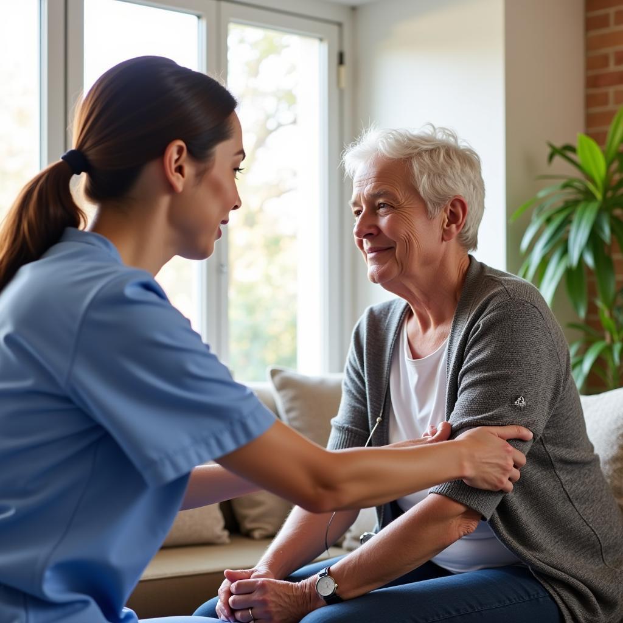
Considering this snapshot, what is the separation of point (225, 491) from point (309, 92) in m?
2.88

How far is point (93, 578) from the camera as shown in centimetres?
108

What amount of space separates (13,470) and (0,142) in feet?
8.11

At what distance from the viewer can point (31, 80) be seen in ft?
10.7

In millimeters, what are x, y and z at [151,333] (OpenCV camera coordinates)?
(-190, 26, 1028)

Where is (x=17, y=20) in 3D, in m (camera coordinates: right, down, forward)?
(-1.08, -1.07, 3.21)

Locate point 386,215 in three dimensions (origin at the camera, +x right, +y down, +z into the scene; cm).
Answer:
(16, -21, 190)

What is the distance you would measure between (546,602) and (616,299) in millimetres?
2075

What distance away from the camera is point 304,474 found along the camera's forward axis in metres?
1.14

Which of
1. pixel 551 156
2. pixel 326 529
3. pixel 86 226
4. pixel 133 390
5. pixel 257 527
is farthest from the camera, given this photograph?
pixel 551 156

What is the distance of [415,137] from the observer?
6.19ft

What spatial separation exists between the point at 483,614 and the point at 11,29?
105 inches

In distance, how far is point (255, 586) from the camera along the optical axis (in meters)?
1.62

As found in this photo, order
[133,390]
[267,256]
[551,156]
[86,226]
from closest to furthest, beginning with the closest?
[133,390] < [86,226] < [551,156] < [267,256]

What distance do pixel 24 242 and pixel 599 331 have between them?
122 inches

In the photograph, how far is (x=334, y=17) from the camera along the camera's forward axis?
4047 mm

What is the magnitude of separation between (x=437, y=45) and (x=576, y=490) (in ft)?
8.21

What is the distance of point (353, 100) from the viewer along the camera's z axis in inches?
163

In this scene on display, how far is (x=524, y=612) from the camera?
5.26ft

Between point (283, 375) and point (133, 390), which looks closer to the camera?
point (133, 390)

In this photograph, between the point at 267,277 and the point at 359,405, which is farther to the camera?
the point at 267,277

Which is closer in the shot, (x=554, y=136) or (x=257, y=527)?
(x=257, y=527)

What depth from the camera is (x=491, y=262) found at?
140 inches
